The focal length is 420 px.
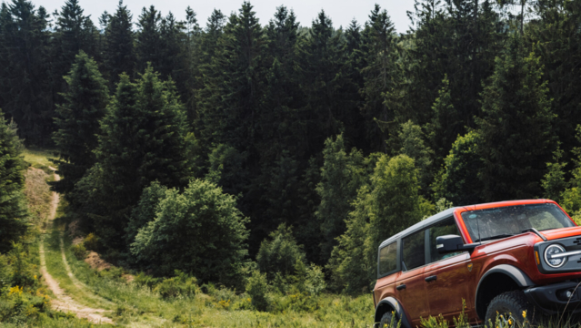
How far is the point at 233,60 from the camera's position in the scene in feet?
181

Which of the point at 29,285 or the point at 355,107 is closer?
the point at 29,285

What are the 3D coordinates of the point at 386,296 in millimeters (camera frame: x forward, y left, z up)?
(7430, -1706, -2337)

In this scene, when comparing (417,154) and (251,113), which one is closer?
(417,154)

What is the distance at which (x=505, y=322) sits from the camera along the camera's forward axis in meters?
4.55

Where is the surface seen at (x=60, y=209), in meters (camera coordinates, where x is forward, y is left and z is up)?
(47.58, 25.63, -5.02)

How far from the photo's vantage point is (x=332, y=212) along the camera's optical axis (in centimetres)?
4143

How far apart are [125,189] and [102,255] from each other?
6.95m

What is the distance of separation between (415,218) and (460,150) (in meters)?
8.82

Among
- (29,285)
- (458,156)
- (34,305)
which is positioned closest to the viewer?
(34,305)

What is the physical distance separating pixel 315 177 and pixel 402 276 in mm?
41166

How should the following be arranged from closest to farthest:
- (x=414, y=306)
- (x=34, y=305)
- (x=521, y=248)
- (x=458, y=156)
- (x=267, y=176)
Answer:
(x=521, y=248), (x=414, y=306), (x=34, y=305), (x=458, y=156), (x=267, y=176)

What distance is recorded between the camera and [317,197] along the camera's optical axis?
4826 cm

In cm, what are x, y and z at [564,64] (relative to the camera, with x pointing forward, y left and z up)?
(3415, -2241, 815)

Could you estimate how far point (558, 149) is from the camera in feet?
100

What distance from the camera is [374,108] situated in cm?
4954

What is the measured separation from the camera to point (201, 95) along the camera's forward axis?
62.5m

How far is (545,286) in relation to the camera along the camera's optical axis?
4.36m

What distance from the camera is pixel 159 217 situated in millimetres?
29378

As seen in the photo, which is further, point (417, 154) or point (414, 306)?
point (417, 154)

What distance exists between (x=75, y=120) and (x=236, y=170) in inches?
730

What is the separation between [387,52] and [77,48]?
5676cm

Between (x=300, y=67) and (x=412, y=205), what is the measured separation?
1133 inches
